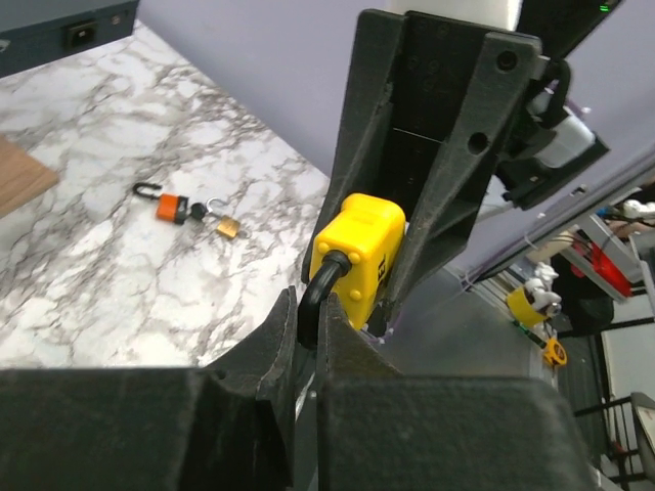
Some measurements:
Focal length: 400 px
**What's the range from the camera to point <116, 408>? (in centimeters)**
Approx. 3.2 cm

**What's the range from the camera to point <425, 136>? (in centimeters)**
Approx. 19.9 cm

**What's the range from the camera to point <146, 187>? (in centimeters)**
Approx. 63.5 cm

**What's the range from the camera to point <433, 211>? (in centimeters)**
Approx. 16.3 cm

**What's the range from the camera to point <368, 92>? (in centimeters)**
Approx. 17.9 cm

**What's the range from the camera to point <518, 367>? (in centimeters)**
Approx. 86.8 cm

